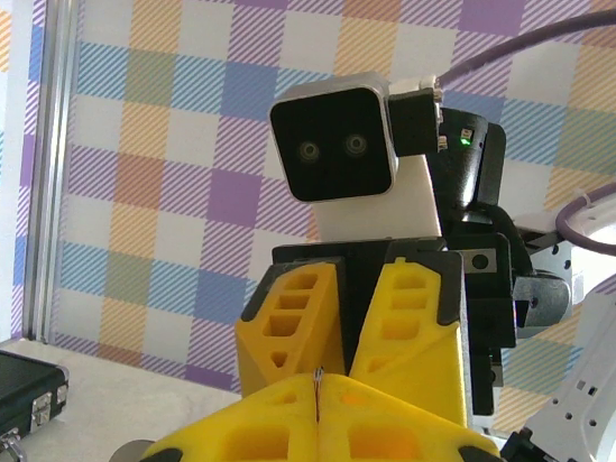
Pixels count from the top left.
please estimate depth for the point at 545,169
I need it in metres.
0.649 m.
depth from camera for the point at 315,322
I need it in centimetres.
12.5 cm.
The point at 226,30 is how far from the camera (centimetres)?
71.0 cm.
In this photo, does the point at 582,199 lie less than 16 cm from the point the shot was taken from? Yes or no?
No.
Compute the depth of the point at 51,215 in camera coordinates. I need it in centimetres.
77.8 cm.
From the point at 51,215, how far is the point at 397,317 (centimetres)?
81.8 cm.
